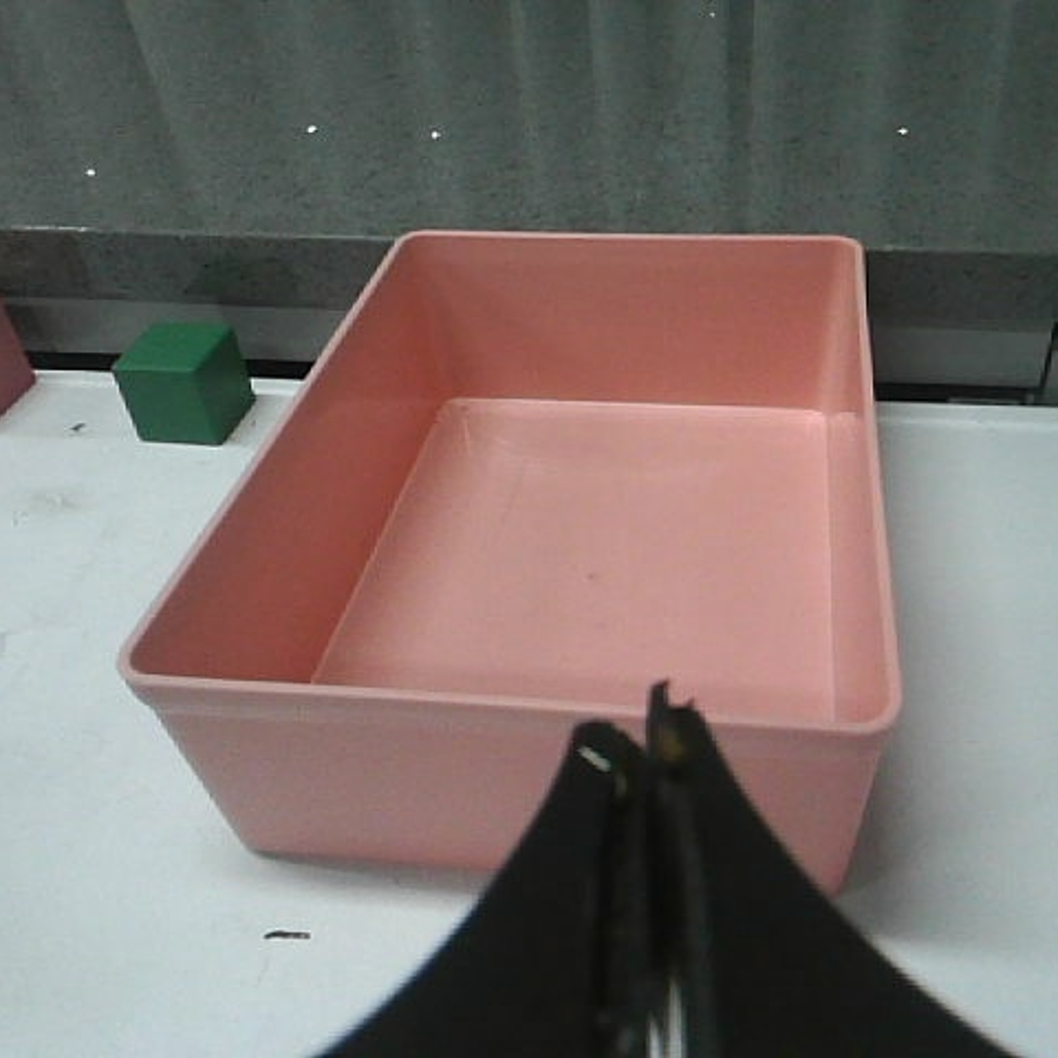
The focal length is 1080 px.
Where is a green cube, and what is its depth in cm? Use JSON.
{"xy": [184, 384], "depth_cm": 58.4}
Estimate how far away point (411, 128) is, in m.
0.72
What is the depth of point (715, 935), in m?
0.07
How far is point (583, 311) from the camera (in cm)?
58.3
